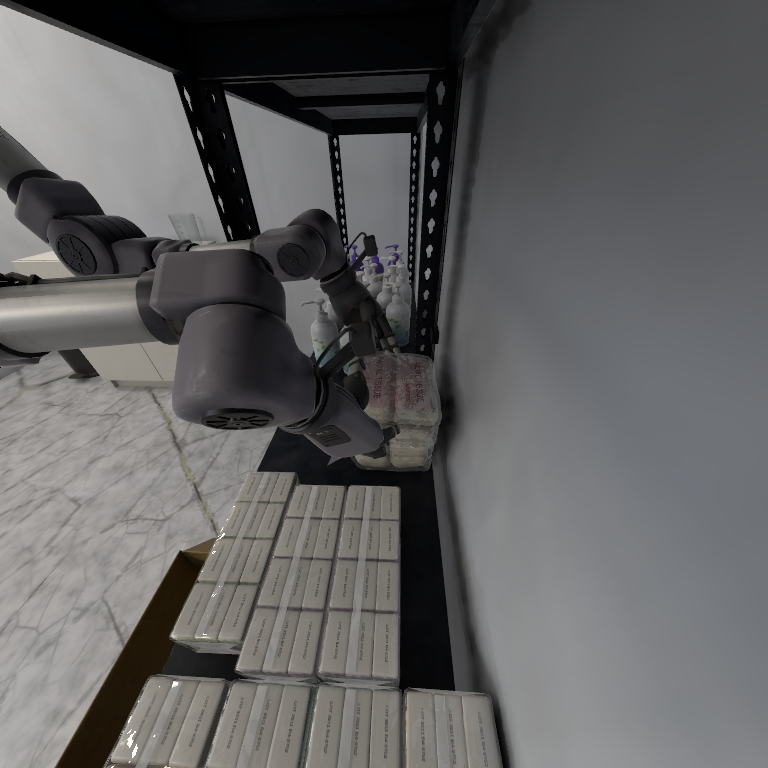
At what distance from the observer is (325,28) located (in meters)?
0.326

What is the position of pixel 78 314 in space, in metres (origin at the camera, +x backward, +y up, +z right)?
(-0.193, 0.047, -0.208)

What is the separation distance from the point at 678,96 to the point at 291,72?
0.434 m

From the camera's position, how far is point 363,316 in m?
0.495

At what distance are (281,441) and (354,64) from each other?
60.0cm

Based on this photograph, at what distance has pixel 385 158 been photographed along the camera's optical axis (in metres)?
1.389

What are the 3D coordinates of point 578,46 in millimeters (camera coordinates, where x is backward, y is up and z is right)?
(-158, 188, 109)

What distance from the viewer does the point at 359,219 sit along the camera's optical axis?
5.103 feet

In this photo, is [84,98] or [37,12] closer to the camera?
[37,12]

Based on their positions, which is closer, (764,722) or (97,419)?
(764,722)

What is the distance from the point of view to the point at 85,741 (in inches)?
20.18

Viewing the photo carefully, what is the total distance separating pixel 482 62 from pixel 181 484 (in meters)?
1.643

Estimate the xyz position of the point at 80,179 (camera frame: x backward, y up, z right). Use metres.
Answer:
(-1.505, 1.086, -1.612)

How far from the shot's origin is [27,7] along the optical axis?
19.5 centimetres

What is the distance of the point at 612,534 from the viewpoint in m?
0.128

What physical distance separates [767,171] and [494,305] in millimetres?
218

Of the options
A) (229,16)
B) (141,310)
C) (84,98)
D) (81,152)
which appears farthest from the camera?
(81,152)

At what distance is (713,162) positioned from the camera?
0.089 meters

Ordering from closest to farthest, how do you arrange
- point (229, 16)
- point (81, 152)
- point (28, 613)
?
1. point (229, 16)
2. point (28, 613)
3. point (81, 152)

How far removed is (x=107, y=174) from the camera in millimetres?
1485

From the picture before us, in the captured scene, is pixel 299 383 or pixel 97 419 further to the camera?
pixel 97 419

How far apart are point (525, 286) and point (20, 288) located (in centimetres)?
36.2

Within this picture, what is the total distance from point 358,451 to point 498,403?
16.1 cm
